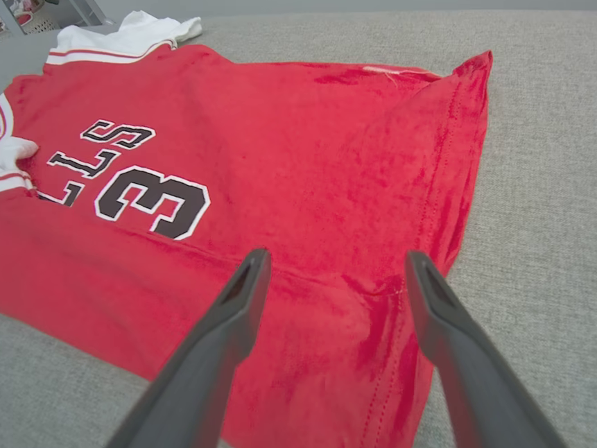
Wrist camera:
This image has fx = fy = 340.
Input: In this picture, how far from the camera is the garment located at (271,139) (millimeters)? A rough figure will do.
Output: 230 millimetres
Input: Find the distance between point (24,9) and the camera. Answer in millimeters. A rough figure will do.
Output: 1328 millimetres
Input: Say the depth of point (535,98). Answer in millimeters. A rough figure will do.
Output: 207 millimetres
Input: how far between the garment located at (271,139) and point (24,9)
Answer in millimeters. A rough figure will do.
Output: 1685 millimetres
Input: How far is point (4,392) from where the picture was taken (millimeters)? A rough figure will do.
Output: 196 millimetres
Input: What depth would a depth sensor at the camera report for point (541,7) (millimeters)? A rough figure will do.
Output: 414 millimetres
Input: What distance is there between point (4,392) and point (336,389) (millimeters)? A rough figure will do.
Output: 192 millimetres
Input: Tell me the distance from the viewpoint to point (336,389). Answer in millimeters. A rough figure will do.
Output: 141 millimetres
